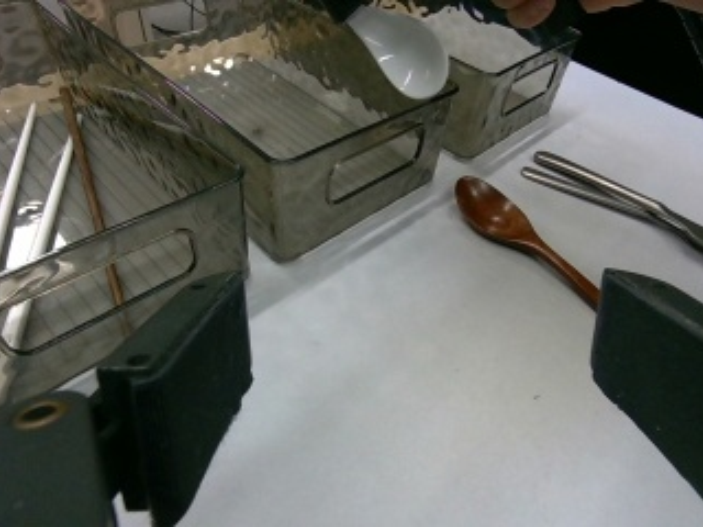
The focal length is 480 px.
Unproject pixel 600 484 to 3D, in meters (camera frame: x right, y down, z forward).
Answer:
(0.119, 0.105, 0.217)

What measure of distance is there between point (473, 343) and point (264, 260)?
0.443 feet

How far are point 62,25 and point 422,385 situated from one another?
0.341 meters

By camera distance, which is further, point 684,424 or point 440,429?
point 440,429

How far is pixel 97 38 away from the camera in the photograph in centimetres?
32.6

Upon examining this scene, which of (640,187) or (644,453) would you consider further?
(640,187)

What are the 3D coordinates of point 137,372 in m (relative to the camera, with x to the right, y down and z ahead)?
(-0.028, 0.015, 0.066)

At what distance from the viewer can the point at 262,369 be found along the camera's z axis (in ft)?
0.810

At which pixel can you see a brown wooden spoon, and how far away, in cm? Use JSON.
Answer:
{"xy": [517, 225], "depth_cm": 31.8}

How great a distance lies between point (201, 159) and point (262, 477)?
6.41 inches

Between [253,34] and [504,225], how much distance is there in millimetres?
313

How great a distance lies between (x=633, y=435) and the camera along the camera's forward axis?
23.5cm

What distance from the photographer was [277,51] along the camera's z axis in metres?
0.456

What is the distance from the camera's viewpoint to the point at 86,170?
333 millimetres

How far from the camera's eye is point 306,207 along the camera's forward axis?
27.5 cm

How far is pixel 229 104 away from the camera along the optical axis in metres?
0.418

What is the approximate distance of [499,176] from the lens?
0.381m

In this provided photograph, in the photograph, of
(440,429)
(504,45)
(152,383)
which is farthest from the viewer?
(504,45)
